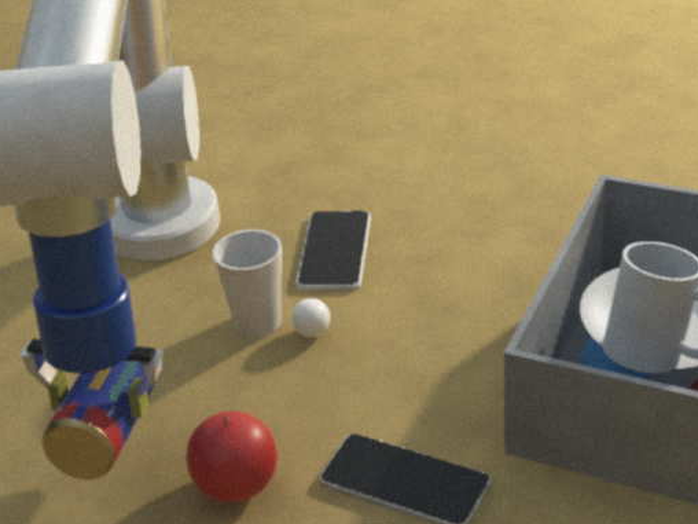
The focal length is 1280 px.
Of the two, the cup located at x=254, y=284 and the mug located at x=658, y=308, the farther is the cup.
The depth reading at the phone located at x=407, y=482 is 1143 mm.
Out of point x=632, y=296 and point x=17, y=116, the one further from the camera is point x=632, y=296.
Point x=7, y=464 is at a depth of 1209 mm.
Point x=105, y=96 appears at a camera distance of 947 mm.
